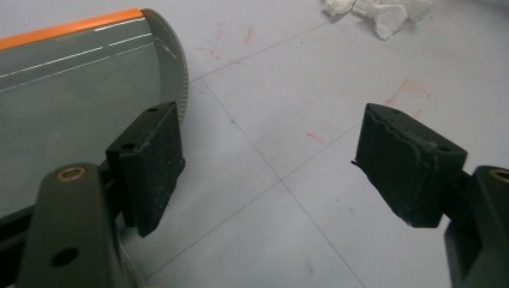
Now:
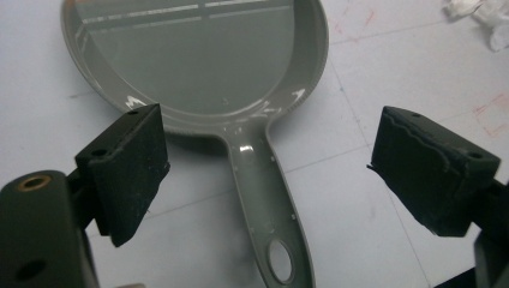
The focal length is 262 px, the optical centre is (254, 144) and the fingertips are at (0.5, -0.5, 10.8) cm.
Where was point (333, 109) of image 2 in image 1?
[227, 149]
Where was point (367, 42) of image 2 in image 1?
[252, 61]
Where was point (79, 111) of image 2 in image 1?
out of view
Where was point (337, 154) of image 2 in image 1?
[244, 205]
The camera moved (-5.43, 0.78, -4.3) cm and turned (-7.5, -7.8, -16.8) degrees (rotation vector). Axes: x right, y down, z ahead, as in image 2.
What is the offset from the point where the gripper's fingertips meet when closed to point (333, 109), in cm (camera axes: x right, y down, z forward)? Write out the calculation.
In image 1: (227, 149)
Lens distortion: small
Without the rotation = (227, 149) rotated by (7.5, 7.8, 16.8) degrees = (267, 112)
Parallax in x = 267 − 333 = -66 px
Pixels from centre = 267 − 254 = 13 px
Depth = (focal length × move right − pixels from centre × move ahead) ÷ parallax = (262 × (-5.43) − 13 × (-4.3)) ÷ (-66) = (-1422.66 − (-55.9)) ÷ (-66) = -1366.76 ÷ (-66) = 20.7 cm
Right of the camera = (x − centre x) × depth ÷ focal length = (333 − 254) × 20.7 ÷ 262 = 6.2 cm
Down from the camera = (y − centre y) × depth ÷ focal length = (109 − 144) × 20.7 ÷ 262 = -2.8 cm
Offset = (right, down, depth) − fingertips = (6.2, -2.8, 20.7) − (0.5, -0.5, 10.8) = (5.7, -2.3, 9.9) cm
Is that point where the fingertips would close? no
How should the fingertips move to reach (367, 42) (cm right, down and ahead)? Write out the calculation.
In image 1: (252, 61)
Lens distortion: small
Without the rotation = (252, 61) rotated by (7.5, 7.8, 16.8) degrees = (319, 29)
Parallax in x = 319 − 367 = -48 px
Pixels from centre = 319 − 254 = 65 px
Depth = (focal length × move right − pixels from centre × move ahead) ÷ parallax = (262 × (-5.43) − 65 × (-4.3)) ÷ (-48) = (-1422.66 − (-279.5)) ÷ (-48) = -1143.16 ÷ (-48) = 23.8 cm
Right of the camera = (x − centre x) × depth ÷ focal length = (367 − 254) × 23.8 ÷ 262 = 10.3 cm
Down from the camera = (y − centre y) × depth ÷ focal length = (42 − 144) × 23.8 ÷ 262 = -9.3 cm
Offset = (right, down, depth) − fingertips = (10.3, -9.3, 23.8) − (0.5, -0.5, 10.8) = (9.8, -8.8, 13.0) cm
Is that point where the fingertips would close? no
